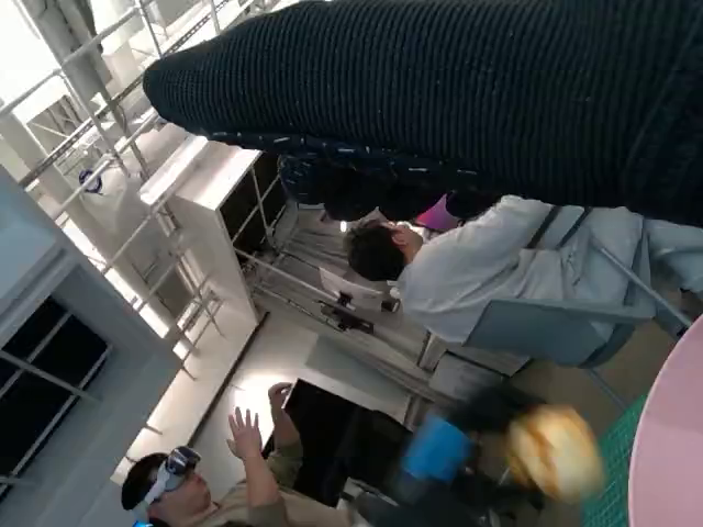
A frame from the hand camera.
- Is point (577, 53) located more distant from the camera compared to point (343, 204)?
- No
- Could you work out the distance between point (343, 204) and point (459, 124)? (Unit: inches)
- 2.2 inches
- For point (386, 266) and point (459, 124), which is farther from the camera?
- Point (386, 266)
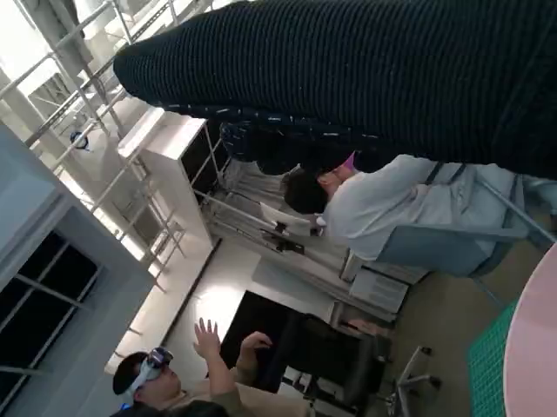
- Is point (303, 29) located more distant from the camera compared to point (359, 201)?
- No
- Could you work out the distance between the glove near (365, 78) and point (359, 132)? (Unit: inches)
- 0.4 inches
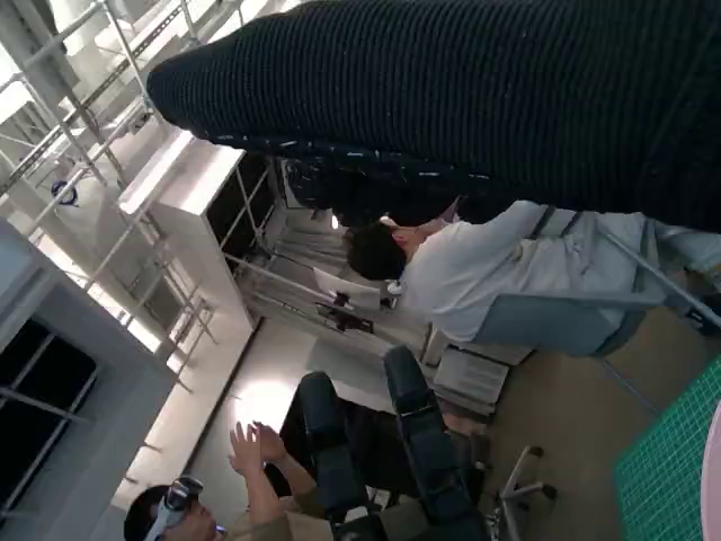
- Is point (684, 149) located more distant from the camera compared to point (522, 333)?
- No
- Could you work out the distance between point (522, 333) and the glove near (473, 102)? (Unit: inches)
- 45.9 inches
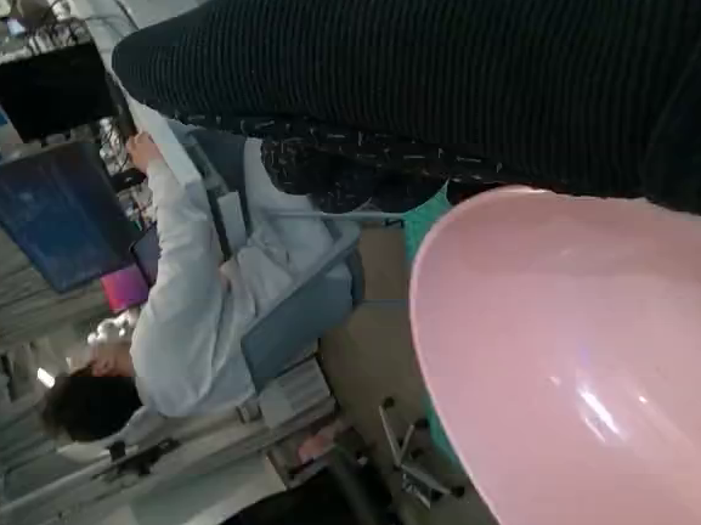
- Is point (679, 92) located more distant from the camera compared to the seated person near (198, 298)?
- No
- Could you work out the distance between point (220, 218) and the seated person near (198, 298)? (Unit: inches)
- 6.7 inches
